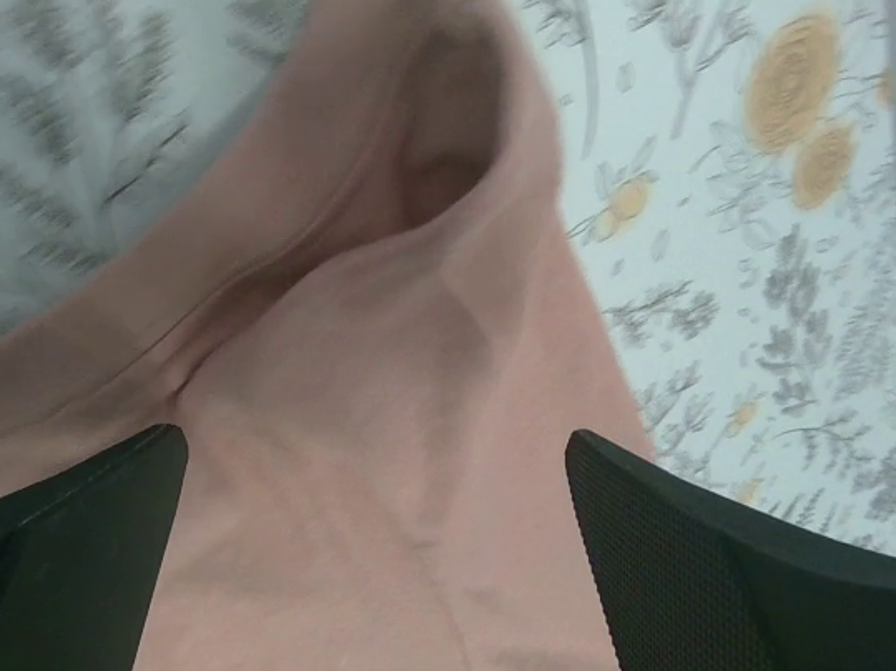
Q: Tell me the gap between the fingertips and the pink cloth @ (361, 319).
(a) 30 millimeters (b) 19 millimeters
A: a
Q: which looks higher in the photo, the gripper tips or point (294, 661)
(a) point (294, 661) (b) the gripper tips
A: b
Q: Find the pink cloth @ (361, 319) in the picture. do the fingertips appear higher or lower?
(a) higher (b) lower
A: b
